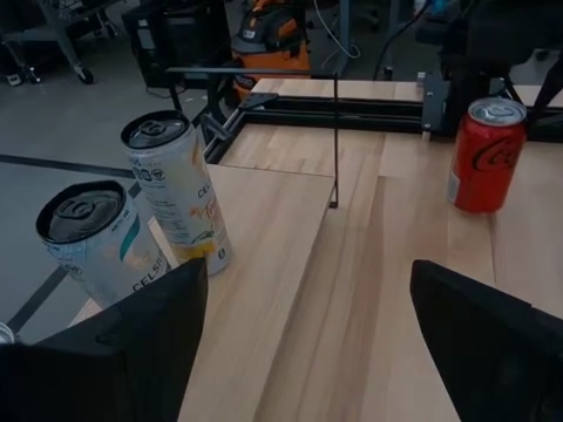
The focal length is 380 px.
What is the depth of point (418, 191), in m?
0.51
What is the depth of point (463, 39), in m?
0.37
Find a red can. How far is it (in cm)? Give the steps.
Pixel: (492, 134)
Endpoints: (465, 211), (504, 99)
Span in pixels = sqrt((504 - 465)**2 + (211 - 99)**2) = 119 px
Actual span ~ 13.0 cm
Distance from the camera = focal length * actual span / span in pixels = 380 * 13.0 / 119 = 41.5 cm
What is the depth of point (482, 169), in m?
0.41
